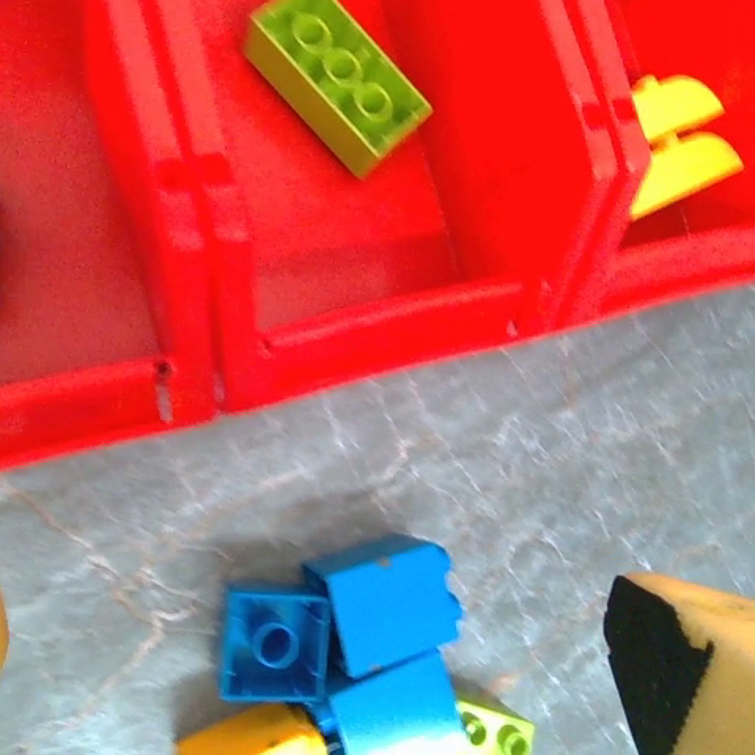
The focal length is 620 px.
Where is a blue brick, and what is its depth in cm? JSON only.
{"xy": [395, 609], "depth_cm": 19.3}
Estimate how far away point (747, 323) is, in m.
0.28
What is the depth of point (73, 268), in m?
0.21
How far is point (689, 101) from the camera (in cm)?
24.5
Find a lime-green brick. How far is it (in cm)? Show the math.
Pixel: (315, 54)
Edges: (295, 108), (370, 39)
Size in pixels = √((370 − 295)² + (108 − 39)²) = 102 px
Physical size ≈ 3.6 cm
Distance = focal length × physical size ÷ size in pixels = 620 × 3.6 ÷ 102 = 21.9 cm
